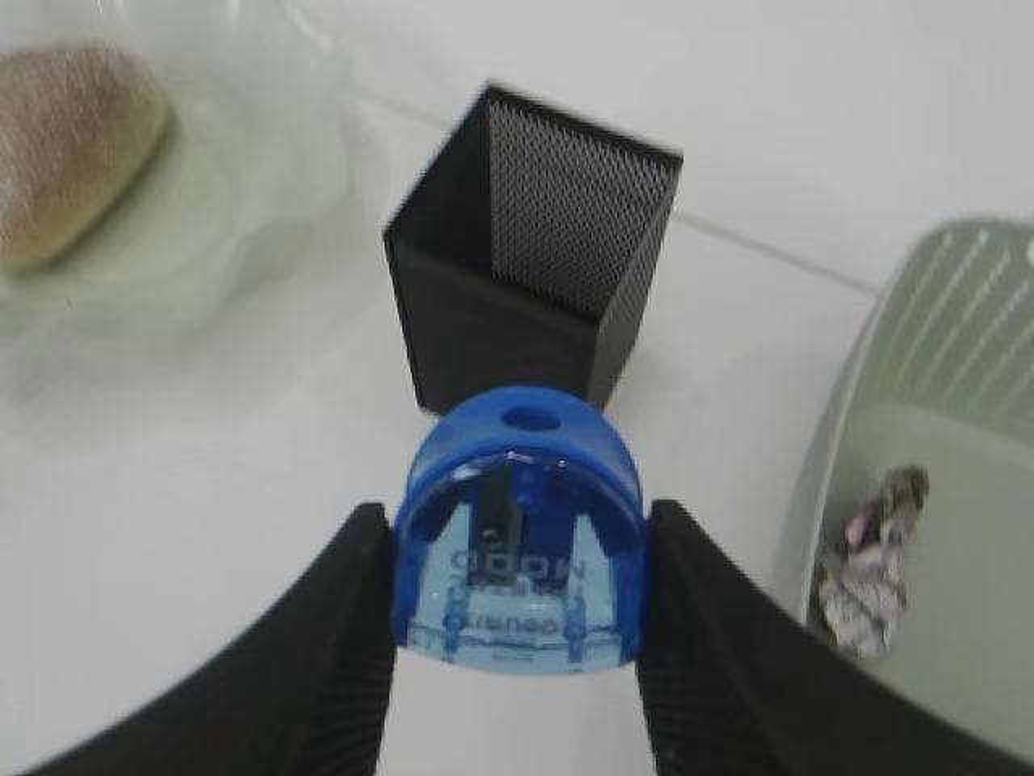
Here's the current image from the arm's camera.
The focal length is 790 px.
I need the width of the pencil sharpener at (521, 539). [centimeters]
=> The breadth of the pencil sharpener at (521, 539) is about 3 cm.
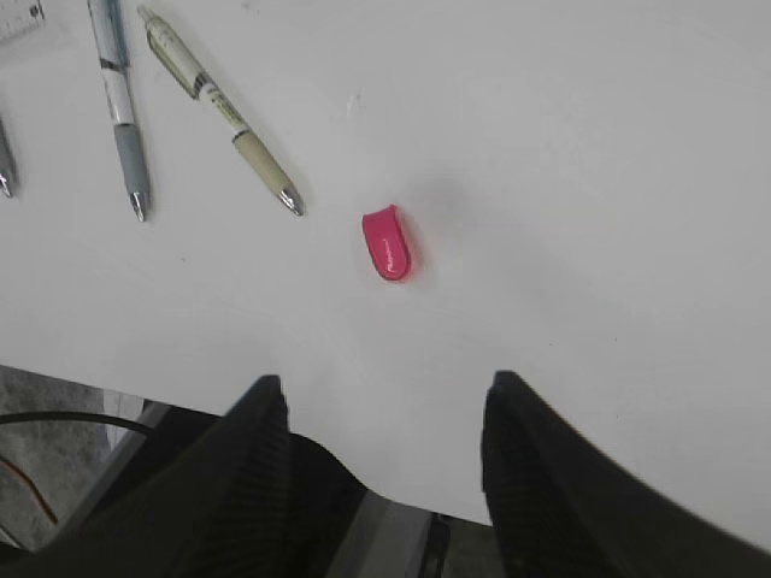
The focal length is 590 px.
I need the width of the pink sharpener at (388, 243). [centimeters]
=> The breadth of the pink sharpener at (388, 243) is about 2 cm.
